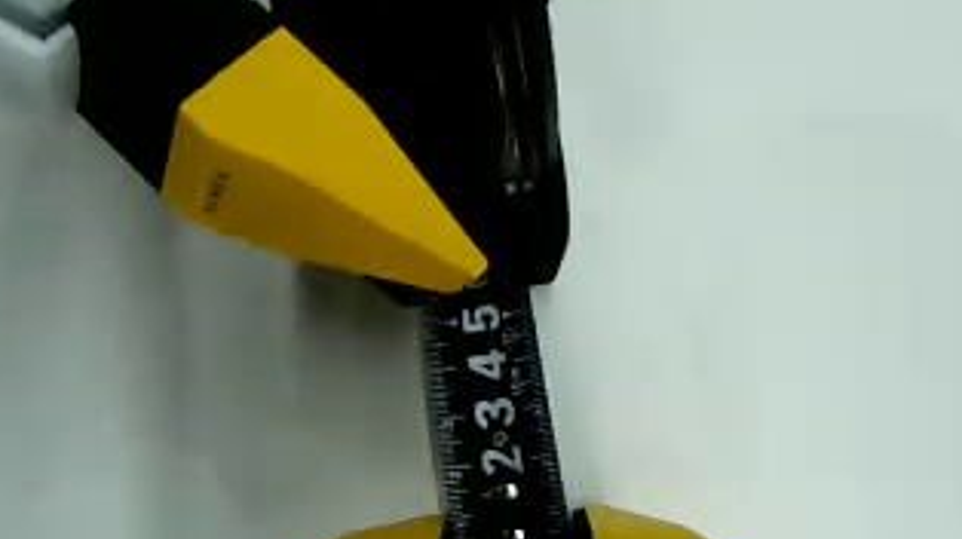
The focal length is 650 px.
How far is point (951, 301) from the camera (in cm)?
13.4
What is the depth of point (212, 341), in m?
0.147
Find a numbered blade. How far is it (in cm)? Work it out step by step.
Pixel: (482, 332)
Edges: (432, 441), (549, 420)
Span in the image = sqrt((549 - 432)^2 + (441 - 420)^2) = 119 px
True span: about 2.2 cm
Distance from the camera = focal length * true span / span in the image = 650 * 2.2 / 119 = 12.0 cm
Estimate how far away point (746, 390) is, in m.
0.132
